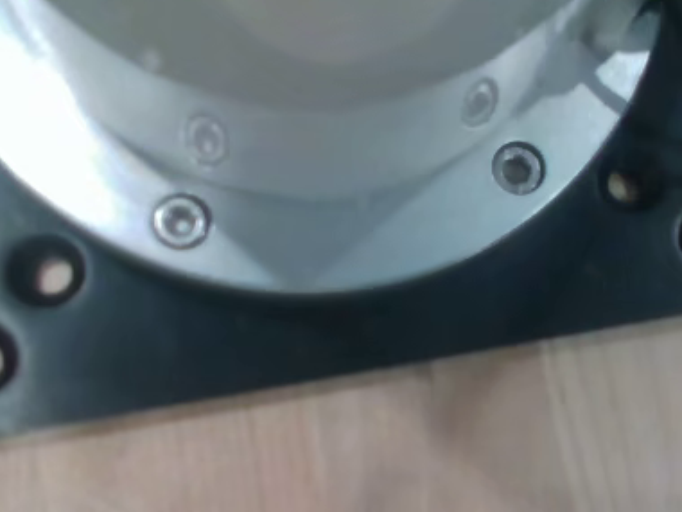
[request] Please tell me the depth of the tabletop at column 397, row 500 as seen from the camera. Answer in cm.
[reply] 18.4
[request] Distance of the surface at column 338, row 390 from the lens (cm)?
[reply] 18.7
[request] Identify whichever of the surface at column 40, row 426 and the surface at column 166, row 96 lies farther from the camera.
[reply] surface at column 40, row 426
